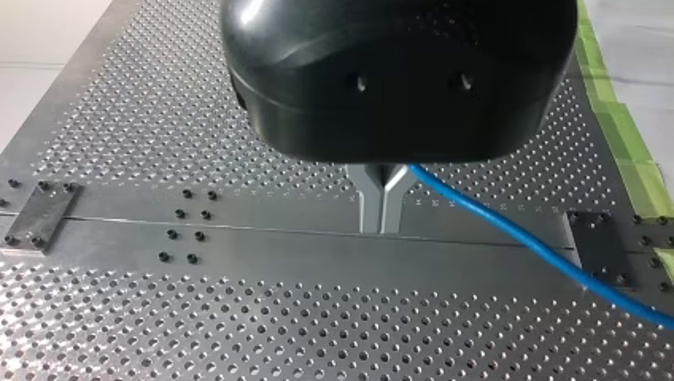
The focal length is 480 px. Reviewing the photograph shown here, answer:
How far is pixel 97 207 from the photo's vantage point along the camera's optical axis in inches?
22.20

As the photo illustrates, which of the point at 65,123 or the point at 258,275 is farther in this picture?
the point at 65,123

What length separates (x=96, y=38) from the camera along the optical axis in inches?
30.97

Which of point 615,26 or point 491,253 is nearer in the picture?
point 491,253

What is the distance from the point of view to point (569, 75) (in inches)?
29.16

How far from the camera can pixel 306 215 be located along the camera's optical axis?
1.842ft

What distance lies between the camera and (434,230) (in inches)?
21.65

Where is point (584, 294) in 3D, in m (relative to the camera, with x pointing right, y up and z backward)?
(0.249, -0.092, -0.500)

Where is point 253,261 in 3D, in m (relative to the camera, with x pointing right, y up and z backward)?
(-0.096, -0.060, -0.520)

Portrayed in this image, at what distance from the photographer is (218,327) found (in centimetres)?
47.0

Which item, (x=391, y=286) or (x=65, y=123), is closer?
(x=391, y=286)

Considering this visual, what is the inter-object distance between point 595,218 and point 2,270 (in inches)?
25.65

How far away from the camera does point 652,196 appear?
1.924ft

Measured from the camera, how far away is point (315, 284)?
502mm

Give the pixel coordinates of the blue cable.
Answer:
(526, 238)

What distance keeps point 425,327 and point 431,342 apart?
0.050ft

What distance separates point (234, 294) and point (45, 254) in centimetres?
21.4

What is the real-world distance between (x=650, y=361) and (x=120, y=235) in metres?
0.556
